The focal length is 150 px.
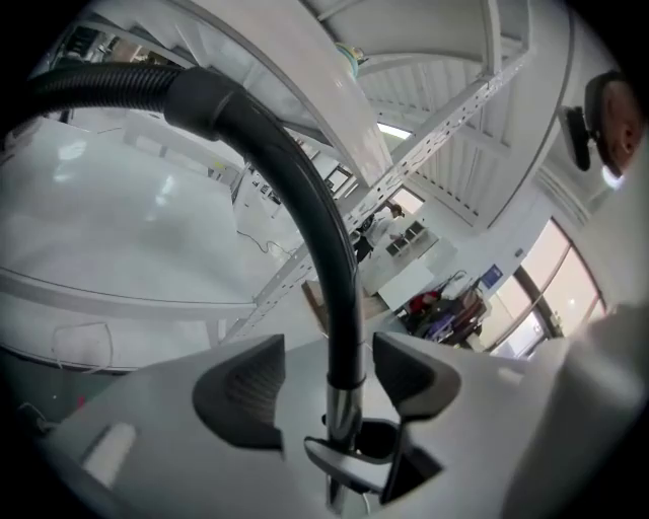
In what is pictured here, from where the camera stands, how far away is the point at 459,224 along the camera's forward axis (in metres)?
2.630

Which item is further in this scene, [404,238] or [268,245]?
[404,238]

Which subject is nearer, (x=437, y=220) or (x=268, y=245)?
(x=268, y=245)

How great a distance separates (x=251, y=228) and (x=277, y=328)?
4.250 feet

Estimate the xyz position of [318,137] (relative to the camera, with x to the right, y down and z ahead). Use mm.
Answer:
(-21, -271, 284)

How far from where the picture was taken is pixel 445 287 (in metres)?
2.395

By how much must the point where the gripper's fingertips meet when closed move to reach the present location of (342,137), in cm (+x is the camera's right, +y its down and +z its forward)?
(0.6, -17.9, 2.1)

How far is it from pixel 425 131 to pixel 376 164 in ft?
0.393

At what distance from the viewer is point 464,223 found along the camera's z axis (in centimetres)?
257.4

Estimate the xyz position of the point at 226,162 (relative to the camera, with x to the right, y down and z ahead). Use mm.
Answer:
(-453, -436, 540)

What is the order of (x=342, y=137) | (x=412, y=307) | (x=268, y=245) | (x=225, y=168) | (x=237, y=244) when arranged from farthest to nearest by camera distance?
(x=412, y=307)
(x=268, y=245)
(x=225, y=168)
(x=237, y=244)
(x=342, y=137)

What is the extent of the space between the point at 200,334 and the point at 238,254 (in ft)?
1.668

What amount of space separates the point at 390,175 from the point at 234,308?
361 mm

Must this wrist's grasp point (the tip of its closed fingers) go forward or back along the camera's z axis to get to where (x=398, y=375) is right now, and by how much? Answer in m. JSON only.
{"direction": "back", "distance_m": 0.047}

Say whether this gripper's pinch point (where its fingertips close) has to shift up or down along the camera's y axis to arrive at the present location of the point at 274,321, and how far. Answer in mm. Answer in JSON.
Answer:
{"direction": "down", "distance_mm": 426}

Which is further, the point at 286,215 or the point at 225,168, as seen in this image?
the point at 286,215

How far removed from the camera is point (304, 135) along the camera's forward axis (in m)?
0.319

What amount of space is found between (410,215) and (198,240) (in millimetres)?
3430

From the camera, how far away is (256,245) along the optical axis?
162.4 centimetres

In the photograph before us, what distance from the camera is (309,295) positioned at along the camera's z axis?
1594 mm

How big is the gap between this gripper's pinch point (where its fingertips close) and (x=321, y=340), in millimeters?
917

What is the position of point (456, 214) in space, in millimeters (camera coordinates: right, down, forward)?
(2804, -1004, 2691)

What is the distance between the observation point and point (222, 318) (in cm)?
26.4

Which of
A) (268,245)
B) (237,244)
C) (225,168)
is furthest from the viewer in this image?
(268,245)

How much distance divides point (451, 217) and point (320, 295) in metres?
3.253

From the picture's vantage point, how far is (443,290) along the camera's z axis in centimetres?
238.4

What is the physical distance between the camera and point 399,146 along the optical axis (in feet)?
0.646
